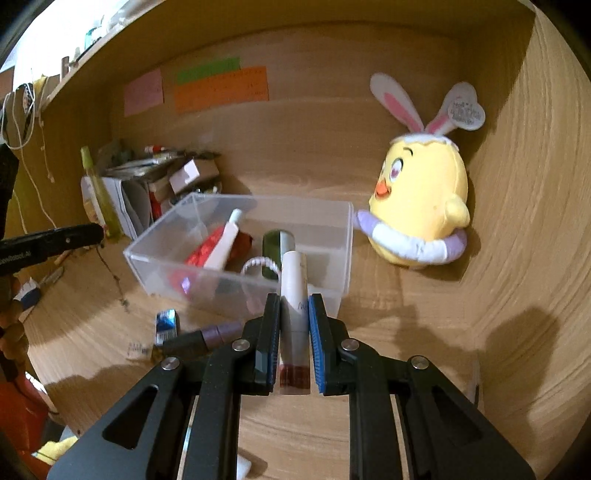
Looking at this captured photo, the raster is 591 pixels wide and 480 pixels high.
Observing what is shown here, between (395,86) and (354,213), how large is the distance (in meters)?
0.20

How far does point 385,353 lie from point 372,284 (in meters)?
0.10

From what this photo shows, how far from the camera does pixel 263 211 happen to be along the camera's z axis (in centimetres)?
33.1

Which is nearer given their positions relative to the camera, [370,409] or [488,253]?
[370,409]

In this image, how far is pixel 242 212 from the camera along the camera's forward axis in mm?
330

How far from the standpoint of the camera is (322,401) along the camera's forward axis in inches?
6.53

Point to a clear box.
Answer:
(236, 222)

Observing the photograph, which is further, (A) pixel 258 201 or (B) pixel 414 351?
(A) pixel 258 201

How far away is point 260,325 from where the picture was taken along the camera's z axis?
0.09 meters

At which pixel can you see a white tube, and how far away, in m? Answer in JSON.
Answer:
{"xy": [293, 295], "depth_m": 0.118}

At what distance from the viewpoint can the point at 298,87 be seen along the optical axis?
0.31 m

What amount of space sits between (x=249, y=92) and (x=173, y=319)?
0.37m

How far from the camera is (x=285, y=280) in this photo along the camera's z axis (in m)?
0.13

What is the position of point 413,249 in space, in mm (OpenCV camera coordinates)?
(126, 4, 214)

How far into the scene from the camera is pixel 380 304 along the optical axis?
0.820 ft

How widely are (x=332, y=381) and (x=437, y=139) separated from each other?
273 mm

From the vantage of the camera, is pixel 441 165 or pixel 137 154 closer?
pixel 441 165

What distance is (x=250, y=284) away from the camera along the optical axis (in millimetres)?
193

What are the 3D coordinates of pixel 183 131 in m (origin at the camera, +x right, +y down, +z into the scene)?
(-0.227, -0.237, 0.395)
